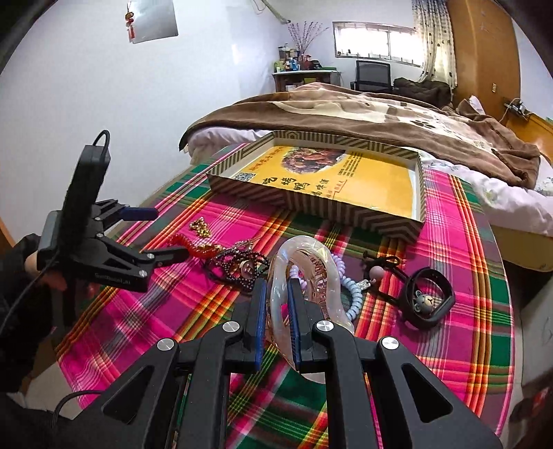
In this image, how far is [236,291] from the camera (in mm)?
200

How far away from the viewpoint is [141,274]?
0.475ft

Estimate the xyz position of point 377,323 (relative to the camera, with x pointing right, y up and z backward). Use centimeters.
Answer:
(8.8, -7.9, -15.5)

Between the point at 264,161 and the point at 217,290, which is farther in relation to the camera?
the point at 264,161

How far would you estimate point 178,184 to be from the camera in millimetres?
393

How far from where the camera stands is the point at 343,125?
68.5 cm

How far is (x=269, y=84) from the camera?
207.4 cm

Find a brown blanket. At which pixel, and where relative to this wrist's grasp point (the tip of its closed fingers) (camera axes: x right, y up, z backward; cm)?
(380,114), offset (51.4, 60.8, -69.8)

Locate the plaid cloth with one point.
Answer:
(460,345)

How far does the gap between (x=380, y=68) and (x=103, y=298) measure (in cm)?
288.9

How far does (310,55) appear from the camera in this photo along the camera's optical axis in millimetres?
1997

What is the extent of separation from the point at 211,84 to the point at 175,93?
15.31 inches

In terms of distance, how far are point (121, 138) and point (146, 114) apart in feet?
0.783

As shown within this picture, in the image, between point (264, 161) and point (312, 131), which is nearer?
point (264, 161)

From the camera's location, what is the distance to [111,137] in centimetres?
91.3

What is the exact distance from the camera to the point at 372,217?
0.218m

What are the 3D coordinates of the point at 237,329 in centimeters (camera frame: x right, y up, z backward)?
(-1.4, -3.6, -7.3)

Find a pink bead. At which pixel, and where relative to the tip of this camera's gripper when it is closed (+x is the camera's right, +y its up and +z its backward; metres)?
[377, 273], offset (0.095, -0.002, -0.052)

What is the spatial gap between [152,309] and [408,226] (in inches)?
11.37

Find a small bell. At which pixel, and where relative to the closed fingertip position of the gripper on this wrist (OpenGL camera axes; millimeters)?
(429,301), offset (137, -25, -17)

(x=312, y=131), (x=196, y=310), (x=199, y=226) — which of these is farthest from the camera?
(x=312, y=131)
